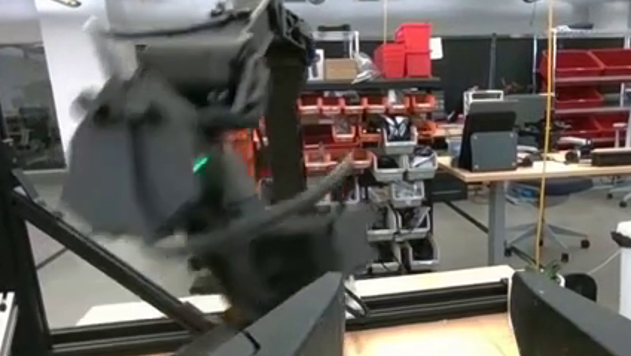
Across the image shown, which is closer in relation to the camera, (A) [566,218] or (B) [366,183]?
(B) [366,183]

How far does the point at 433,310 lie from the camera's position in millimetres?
680

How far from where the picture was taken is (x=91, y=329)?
2.343ft

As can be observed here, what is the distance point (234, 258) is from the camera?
0.289 metres

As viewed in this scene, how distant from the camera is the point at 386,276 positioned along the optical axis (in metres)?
2.302

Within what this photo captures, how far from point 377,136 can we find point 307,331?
221.5cm

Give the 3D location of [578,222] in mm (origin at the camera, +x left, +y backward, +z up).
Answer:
(-2062, -3513, -345)

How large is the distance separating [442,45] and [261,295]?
4.915 m

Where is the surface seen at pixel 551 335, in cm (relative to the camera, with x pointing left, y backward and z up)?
(-4.2, -7.9, -2.8)

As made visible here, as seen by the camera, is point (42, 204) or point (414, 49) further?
point (414, 49)

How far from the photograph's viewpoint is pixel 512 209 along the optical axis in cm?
340.2

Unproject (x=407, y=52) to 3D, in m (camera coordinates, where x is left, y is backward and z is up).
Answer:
(-0.432, -2.235, 0.580)

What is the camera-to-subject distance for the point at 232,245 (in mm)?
288

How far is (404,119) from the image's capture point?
2222mm

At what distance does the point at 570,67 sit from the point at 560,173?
119.78 inches

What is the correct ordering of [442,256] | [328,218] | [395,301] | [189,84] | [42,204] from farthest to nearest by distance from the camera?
1. [442,256]
2. [395,301]
3. [42,204]
4. [189,84]
5. [328,218]

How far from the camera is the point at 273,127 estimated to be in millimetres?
549

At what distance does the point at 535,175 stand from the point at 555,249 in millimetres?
1271

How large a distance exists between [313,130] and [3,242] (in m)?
1.768

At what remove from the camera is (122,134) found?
23.7 centimetres

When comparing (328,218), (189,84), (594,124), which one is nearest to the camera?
(328,218)

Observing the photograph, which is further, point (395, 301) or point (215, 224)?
point (395, 301)

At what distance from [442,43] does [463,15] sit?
0.472 meters
